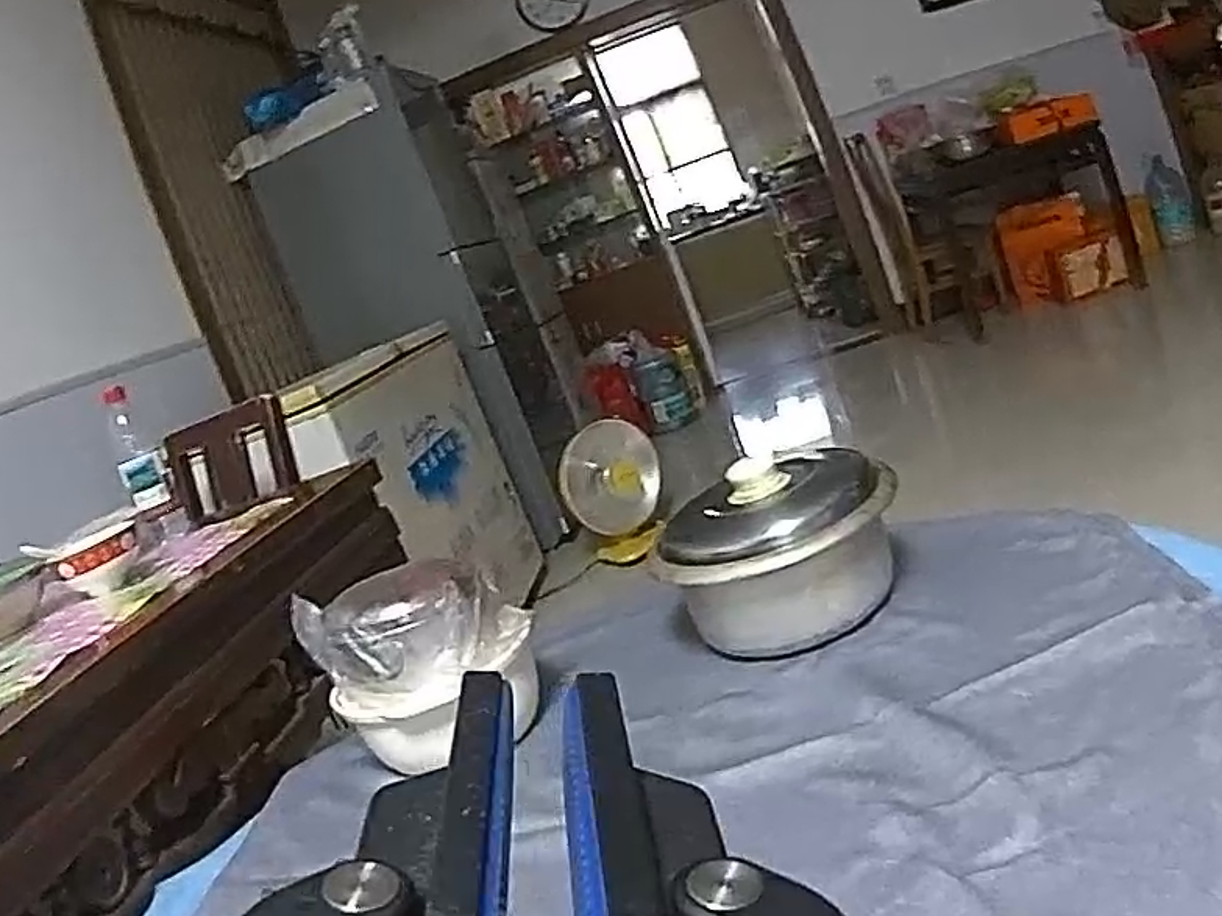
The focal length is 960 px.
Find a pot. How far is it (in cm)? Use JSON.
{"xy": [777, 560], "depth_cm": 70.1}
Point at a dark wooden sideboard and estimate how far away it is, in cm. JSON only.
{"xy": [31, 835], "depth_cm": 60.2}
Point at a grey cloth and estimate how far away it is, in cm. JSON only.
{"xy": [1054, 737], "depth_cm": 48.8}
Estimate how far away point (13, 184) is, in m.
2.184
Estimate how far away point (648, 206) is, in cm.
492.4
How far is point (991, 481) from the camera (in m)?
2.375
